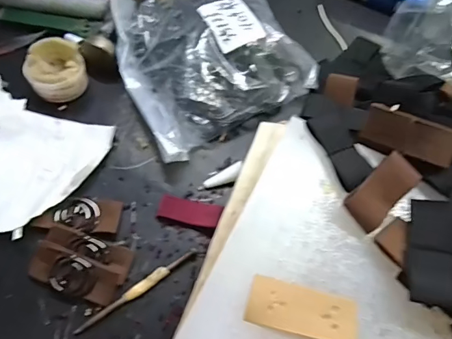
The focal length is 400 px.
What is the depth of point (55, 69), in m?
0.33
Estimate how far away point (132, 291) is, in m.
0.28
